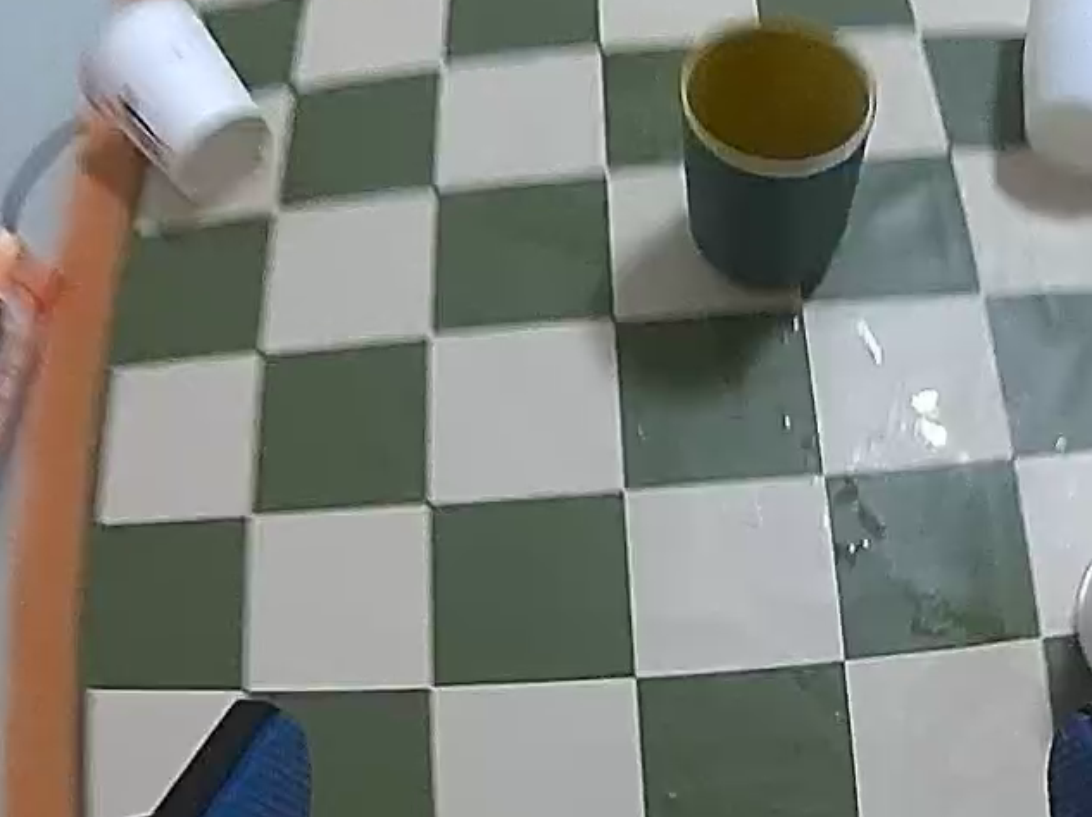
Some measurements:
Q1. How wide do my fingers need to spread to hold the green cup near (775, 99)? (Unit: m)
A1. I'd put it at 0.063 metres.

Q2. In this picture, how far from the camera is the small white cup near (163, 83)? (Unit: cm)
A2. It's roughly 44.2 centimetres from the lens.

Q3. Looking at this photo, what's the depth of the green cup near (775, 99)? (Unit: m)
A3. Approximately 0.401 metres.

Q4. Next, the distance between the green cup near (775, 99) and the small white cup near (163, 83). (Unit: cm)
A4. 28.6 centimetres or so.

